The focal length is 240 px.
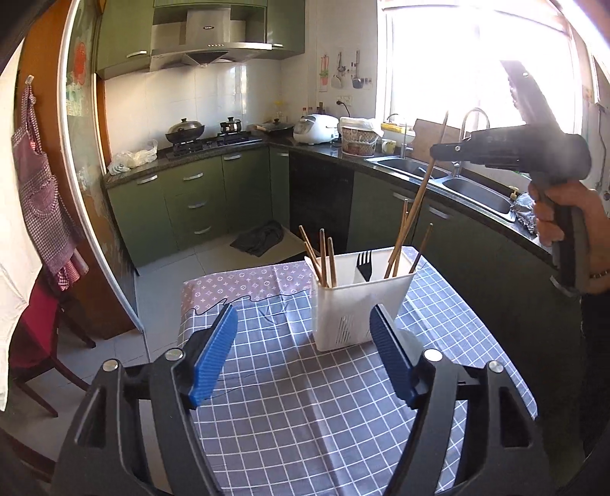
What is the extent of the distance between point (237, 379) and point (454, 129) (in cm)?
153.8

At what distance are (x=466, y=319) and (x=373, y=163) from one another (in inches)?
35.84

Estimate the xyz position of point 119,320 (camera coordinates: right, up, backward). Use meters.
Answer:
(-1.081, -0.417, -1.024)

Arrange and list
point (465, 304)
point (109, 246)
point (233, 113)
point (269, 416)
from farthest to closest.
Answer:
point (233, 113) → point (109, 246) → point (465, 304) → point (269, 416)

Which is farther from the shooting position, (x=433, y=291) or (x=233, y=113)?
(x=233, y=113)

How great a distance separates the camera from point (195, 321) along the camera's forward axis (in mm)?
412

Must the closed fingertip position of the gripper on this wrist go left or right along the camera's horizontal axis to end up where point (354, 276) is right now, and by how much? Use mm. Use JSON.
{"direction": "right", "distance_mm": 79}

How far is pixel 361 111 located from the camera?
1527mm

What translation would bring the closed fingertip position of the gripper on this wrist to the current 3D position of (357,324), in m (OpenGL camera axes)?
(0.083, -0.077, -0.206)

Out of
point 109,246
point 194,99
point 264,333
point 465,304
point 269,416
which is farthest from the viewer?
point 194,99

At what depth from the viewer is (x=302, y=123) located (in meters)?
1.455

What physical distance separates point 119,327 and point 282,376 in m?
1.325

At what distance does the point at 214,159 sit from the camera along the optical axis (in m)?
1.511

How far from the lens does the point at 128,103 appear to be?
123.1cm

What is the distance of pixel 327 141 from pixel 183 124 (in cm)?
107.4

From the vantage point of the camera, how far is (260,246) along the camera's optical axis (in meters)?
1.886

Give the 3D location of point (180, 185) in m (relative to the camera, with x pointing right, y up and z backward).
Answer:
(-0.858, 0.452, -1.449)

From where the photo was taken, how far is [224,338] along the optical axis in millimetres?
98

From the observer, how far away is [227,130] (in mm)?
1681

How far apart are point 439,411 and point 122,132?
2241 mm

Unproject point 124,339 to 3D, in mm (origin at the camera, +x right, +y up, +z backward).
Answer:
(-1097, -551, -1059)

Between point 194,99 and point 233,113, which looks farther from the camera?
point 233,113

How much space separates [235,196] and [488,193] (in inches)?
68.31

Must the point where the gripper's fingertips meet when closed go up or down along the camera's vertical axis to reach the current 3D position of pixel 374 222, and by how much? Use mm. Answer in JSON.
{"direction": "up", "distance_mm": 176}

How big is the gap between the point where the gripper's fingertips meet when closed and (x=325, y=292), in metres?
0.153

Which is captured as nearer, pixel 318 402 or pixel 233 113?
pixel 318 402

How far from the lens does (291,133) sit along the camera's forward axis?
1856 mm
